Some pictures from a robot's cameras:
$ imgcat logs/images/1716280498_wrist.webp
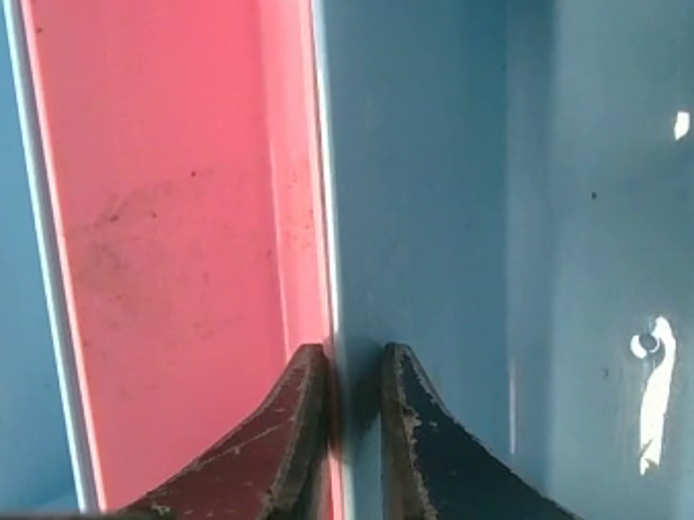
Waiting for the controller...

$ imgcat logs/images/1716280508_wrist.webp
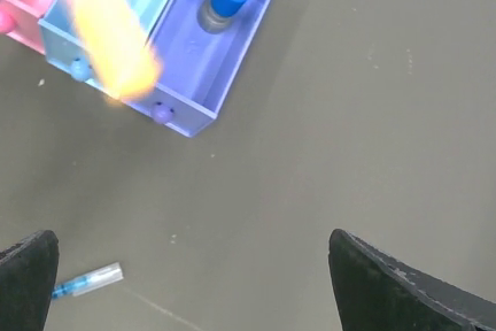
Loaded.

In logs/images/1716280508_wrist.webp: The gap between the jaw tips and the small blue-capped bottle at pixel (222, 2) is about 11.8in.
